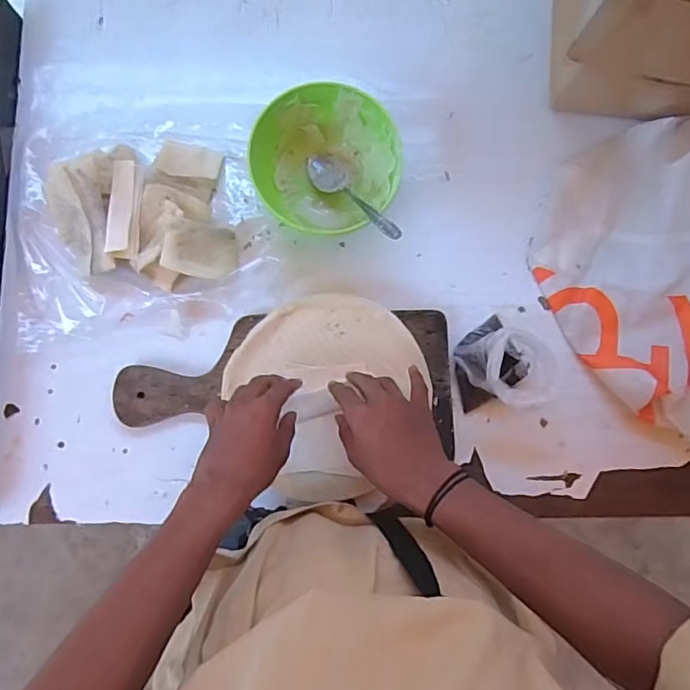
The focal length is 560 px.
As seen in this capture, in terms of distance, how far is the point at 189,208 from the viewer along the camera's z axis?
58.3 cm

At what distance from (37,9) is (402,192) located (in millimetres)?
451

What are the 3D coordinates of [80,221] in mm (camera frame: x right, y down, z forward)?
(-267, -125, 560)

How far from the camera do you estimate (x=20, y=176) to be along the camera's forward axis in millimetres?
593

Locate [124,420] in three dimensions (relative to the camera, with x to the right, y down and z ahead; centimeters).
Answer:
(-22.9, 7.8, 57.6)

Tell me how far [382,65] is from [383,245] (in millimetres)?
214

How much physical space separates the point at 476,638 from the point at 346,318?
0.337m

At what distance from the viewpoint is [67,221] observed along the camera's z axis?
571mm

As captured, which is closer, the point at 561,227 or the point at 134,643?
the point at 134,643

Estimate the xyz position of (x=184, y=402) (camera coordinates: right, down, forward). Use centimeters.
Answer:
(-16.5, 5.9, 57.4)

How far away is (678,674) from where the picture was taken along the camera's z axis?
0.985 feet

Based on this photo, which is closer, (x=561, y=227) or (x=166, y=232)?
(x=166, y=232)

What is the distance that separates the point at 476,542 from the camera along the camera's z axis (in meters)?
0.417

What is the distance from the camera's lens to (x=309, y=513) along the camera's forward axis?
1.672 feet

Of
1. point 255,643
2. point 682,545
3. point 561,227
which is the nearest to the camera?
point 255,643

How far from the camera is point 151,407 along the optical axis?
573 mm

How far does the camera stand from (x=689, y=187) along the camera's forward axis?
1.772 feet

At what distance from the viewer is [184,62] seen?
2.034 feet

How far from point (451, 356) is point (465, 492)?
7.47 inches

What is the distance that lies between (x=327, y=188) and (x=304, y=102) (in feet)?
0.288

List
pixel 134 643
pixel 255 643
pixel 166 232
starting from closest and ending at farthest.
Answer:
pixel 255 643, pixel 134 643, pixel 166 232

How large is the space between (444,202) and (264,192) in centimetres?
20.3

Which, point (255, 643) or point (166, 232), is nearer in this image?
point (255, 643)
